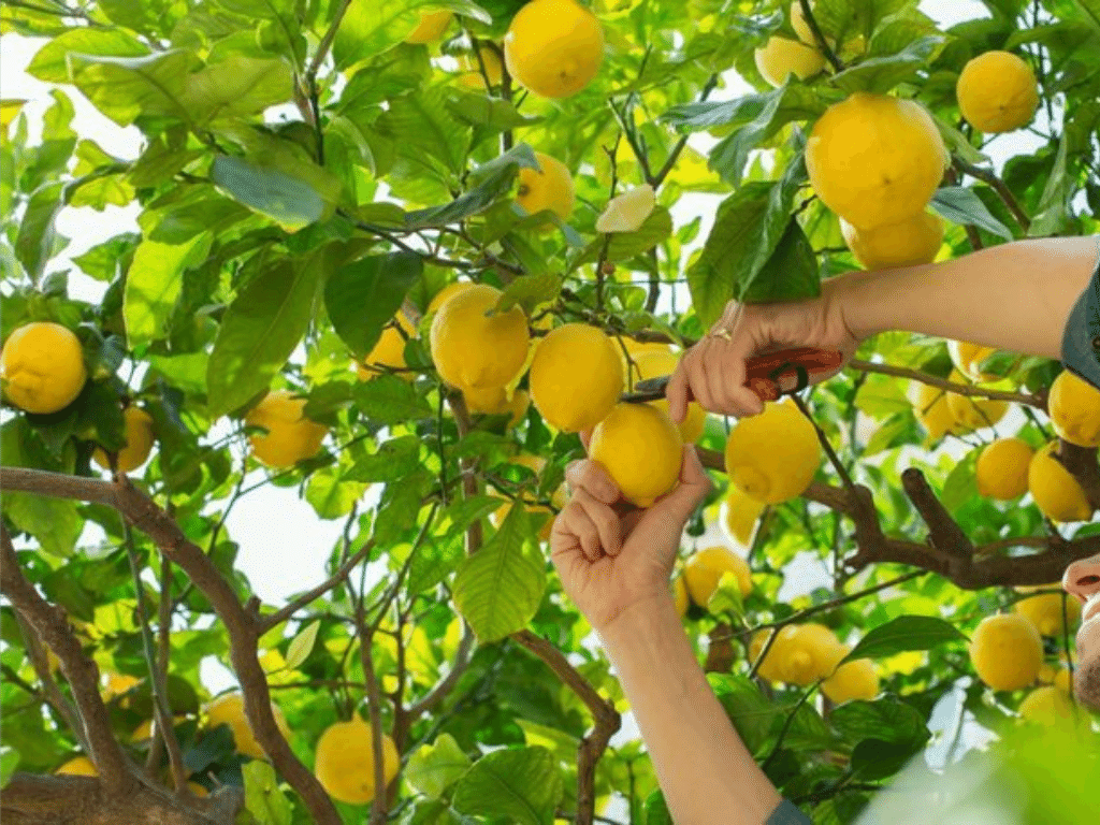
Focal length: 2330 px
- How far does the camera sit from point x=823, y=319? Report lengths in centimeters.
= 140.3
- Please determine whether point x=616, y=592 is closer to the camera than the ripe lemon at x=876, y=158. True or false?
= false
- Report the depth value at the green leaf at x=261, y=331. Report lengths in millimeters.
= 1340
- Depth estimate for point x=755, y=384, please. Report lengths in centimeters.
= 141.8
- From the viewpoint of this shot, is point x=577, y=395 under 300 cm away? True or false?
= true
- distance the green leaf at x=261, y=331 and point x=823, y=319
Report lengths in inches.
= 13.3
